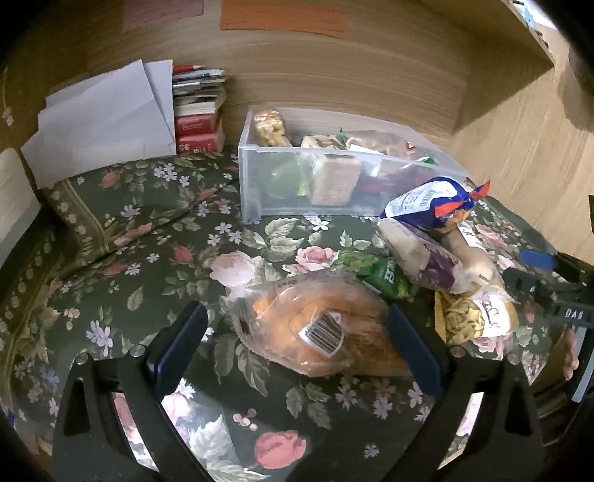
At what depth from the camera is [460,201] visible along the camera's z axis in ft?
0.46

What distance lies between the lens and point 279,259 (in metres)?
0.18

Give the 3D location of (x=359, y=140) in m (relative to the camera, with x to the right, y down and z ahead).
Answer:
(0.065, -0.103, 0.216)

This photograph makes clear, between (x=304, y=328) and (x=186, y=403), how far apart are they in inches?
3.06

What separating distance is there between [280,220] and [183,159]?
0.14 m

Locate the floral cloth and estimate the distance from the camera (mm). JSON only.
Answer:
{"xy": [156, 260], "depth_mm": 156}

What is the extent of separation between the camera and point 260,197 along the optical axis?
199 millimetres

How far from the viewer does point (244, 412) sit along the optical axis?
9.1cm

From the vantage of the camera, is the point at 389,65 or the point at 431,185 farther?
the point at 389,65

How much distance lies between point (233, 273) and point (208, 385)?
0.09 metres

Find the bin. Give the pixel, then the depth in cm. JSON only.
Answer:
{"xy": [282, 185], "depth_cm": 19.4}

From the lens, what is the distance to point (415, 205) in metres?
0.17

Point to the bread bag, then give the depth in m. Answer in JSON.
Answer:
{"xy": [316, 326], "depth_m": 0.100}

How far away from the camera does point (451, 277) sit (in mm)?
112

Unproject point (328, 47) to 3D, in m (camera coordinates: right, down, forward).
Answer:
(0.052, -0.321, 0.278)

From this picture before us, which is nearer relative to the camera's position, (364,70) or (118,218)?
(118,218)

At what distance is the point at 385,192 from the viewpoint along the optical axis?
0.706 feet

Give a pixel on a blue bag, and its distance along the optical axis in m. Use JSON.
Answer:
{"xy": [431, 202], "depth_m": 0.152}

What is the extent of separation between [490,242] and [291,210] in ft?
0.88

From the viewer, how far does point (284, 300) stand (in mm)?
109

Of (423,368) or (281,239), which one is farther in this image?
(281,239)
